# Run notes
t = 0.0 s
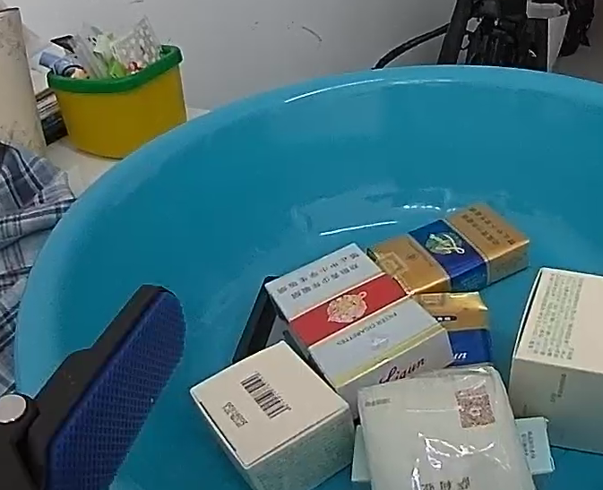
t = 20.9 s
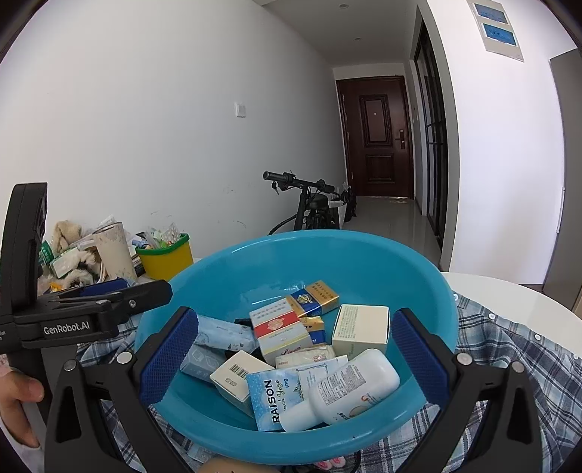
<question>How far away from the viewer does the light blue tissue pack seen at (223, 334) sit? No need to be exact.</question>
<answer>Roughly 255 mm.</answer>
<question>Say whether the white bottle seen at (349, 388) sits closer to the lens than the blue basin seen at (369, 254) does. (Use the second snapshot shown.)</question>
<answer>Yes</answer>
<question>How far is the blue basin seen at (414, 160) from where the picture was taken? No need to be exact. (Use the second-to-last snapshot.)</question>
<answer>Looks like 365 mm.</answer>
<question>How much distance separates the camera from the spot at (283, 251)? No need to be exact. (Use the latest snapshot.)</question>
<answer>About 387 mm from the camera.</answer>
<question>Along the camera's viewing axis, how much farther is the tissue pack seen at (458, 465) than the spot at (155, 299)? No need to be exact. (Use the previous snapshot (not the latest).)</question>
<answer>71 mm more distance.</answer>
